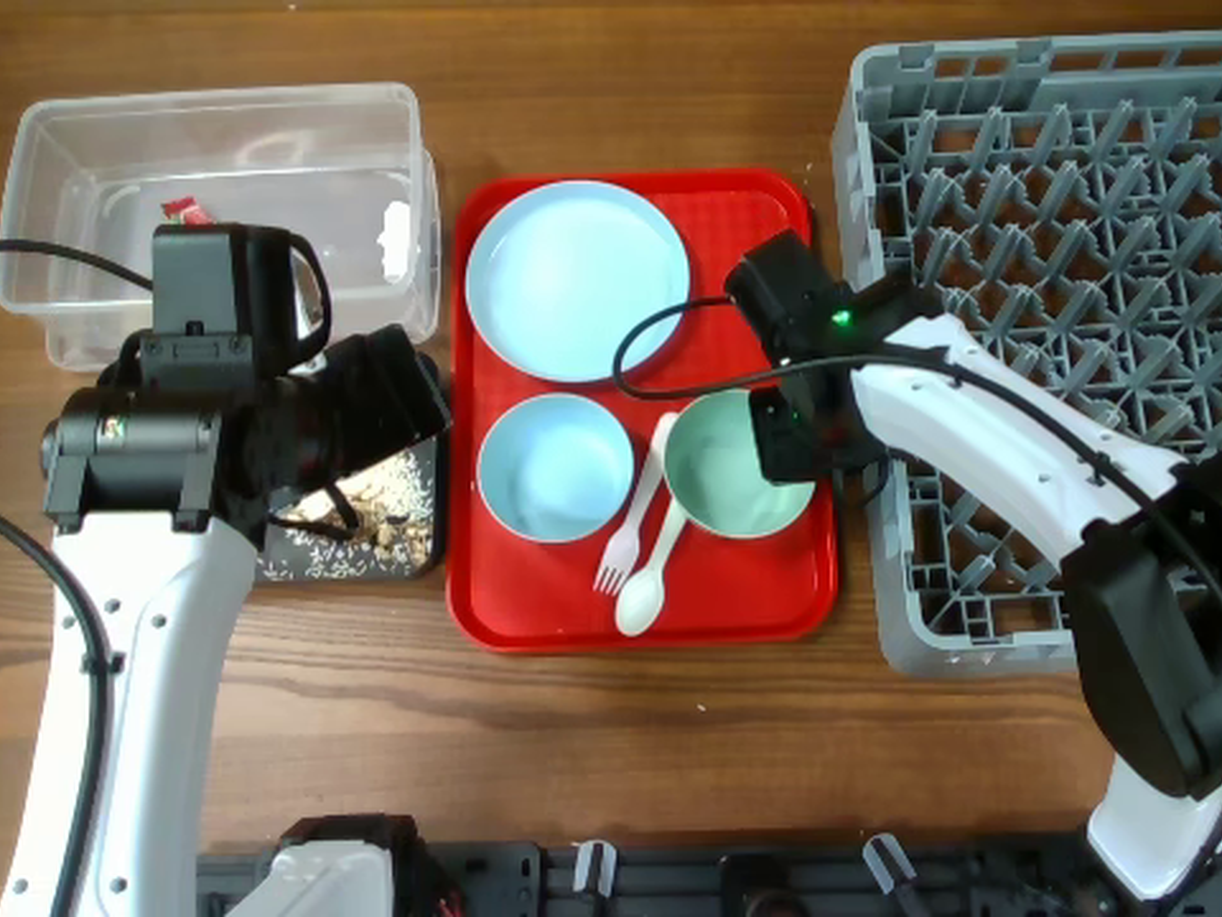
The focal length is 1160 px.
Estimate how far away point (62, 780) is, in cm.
40.8
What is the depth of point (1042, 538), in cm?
52.1
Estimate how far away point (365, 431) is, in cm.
63.7
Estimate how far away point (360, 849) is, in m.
0.67
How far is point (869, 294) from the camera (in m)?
0.64
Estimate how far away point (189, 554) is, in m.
0.44
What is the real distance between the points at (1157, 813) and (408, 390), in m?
0.45
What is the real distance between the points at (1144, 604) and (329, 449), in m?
0.40
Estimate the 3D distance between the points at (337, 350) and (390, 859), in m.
0.30
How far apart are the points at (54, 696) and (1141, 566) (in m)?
0.41
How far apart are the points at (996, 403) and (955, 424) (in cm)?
2.1
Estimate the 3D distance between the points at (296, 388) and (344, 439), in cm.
4.4
